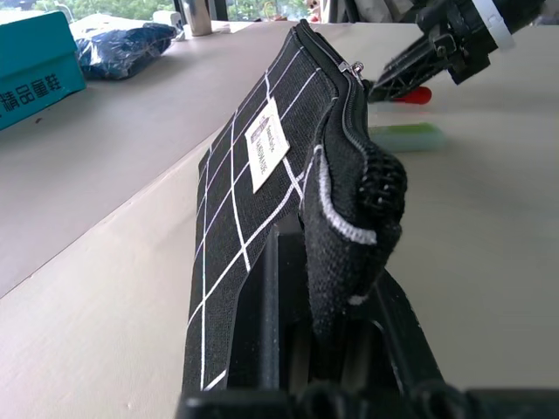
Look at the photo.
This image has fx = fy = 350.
range delta the grid pouch located at 263,200 minus the spot at 334,380:
7 centimeters.
camera range to the spot at 110,160:
27 centimeters.
the spot at 61,214 depth value:
22 centimeters.
the spot at 144,169 depth from viewpoint:
26 centimeters.
farther item, the spot at 489,381 vs the spot at 169,148:
The spot at 169,148.
the spot at 69,73 camera range:
39 centimeters.
